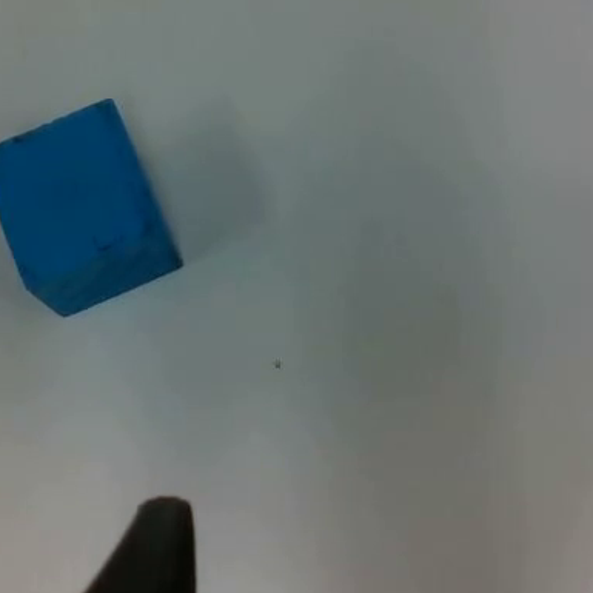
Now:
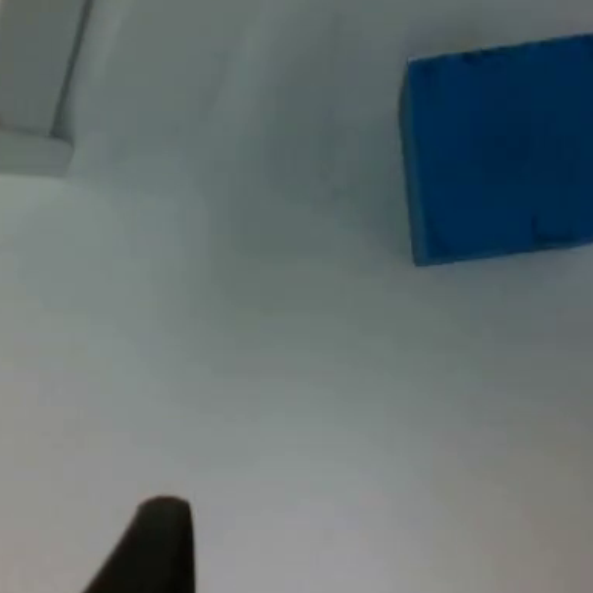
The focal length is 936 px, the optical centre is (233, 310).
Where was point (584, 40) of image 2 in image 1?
[96, 108]
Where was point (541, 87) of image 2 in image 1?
[74, 145]
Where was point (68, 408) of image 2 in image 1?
out of view
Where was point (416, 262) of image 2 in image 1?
[59, 314]
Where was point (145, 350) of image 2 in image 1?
out of view
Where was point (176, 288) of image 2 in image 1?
out of view
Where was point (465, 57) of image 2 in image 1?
[16, 140]
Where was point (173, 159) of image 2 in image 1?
out of view
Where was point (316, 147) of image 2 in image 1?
out of view
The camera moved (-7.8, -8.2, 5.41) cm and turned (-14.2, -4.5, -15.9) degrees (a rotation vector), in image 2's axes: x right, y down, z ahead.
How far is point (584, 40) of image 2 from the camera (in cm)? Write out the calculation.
In image 1: (96, 108)
Lens distortion: small
With the camera's turn undone = (96, 108) rotated by (14.2, 4.5, 15.9) degrees = (260, -172)
Disparity in x = 260 − 584 = -324 px
Pixels from centre = 260 − 233 = 27 px
Depth = (focal length × move right − pixels from centre × move ahead) ÷ disparity = (936 × (-7.8) − 27 × 5.41) ÷ (-324) = (-7300.8 − 146.07) ÷ (-324) = -7446.87 ÷ (-324) = 23.0 cm
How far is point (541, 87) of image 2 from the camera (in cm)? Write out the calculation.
In image 1: (74, 145)
Lens distortion: small
With the camera's turn undone = (74, 145) rotated by (14.2, 4.5, 15.9) degrees = (227, -136)
Disparity in x = 227 − 541 = -314 px
Pixels from centre = 227 − 233 = -6 px
Depth = (focal length × move right − pixels from centre × move ahead) ÷ disparity = (936 × (-7.8) − (-6) × 5.41) ÷ (-314) = (-7300.8 − (-32.46)) ÷ (-314) = -7268.34 ÷ (-314) = 23.1 cm
